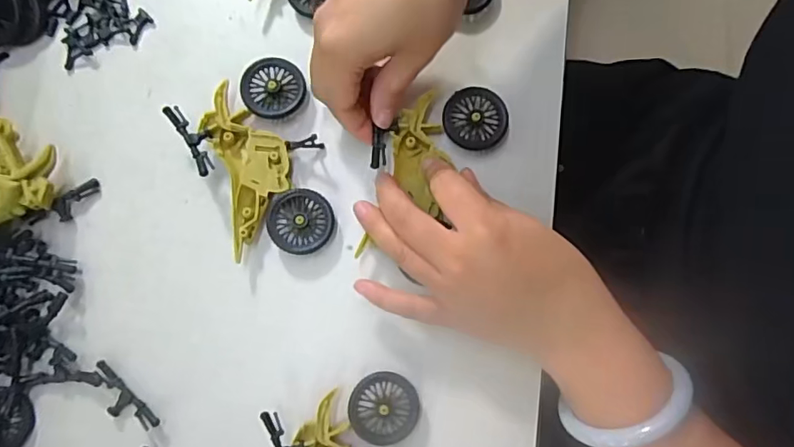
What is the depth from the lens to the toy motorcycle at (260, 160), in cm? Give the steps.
Edge pixels: (223, 80), (309, 253)
Physical size across the view ≈ 11.5 cm
Size in pixels = sqrt((309 - 223)^2 + (253 - 80)^2) = 193 px
Focal length ≈ 520 px
Depth = focal length * physical size / size in pixels = 520 * 11.5 / 193 = 31.0 cm
